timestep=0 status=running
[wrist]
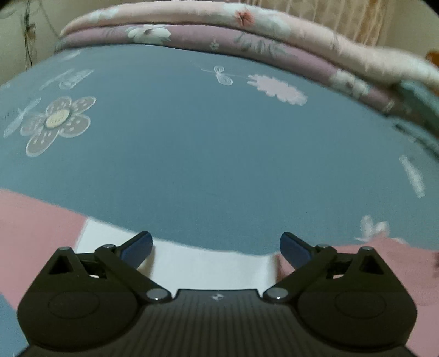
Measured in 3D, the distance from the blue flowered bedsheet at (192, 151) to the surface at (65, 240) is 17 cm.
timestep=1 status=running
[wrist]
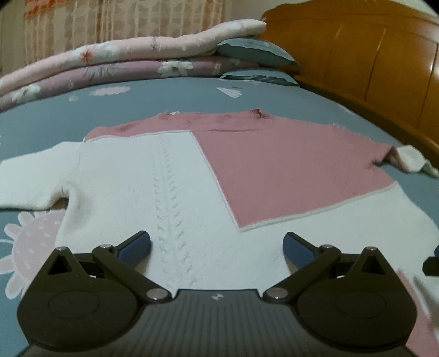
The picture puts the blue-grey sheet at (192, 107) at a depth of 43 cm.
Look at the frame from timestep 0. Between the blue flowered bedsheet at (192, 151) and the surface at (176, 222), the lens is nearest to the surface at (176, 222).
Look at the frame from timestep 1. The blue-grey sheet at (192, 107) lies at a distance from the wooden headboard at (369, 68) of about 75 cm.
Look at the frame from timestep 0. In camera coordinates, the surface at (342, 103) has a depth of 49 cm.
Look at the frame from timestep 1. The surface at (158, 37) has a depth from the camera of 73 cm.
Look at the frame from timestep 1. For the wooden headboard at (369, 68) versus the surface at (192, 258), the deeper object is the wooden headboard at (369, 68).
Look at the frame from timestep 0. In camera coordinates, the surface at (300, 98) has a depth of 42 cm.
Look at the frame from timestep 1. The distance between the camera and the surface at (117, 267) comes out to 8 cm.
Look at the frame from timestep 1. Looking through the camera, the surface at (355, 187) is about 23 cm away.
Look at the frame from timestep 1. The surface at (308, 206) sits 19 cm from the camera.
